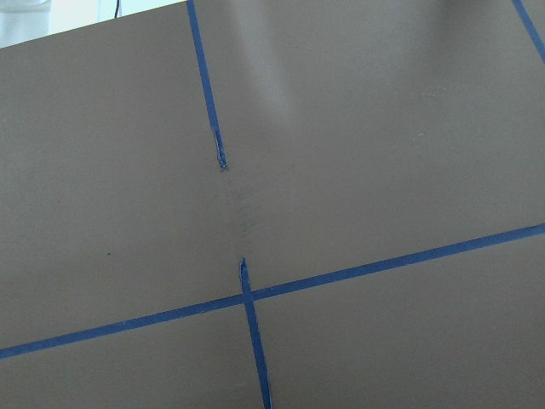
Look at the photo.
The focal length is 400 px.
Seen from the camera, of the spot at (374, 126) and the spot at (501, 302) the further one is the spot at (374, 126).
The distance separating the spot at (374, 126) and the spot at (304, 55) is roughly 5 inches.
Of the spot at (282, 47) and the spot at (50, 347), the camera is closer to the spot at (50, 347).
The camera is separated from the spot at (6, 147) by 20 inches.
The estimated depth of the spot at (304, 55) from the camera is 20 inches.
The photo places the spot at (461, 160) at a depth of 17 inches.
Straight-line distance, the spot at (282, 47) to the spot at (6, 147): 15 inches.
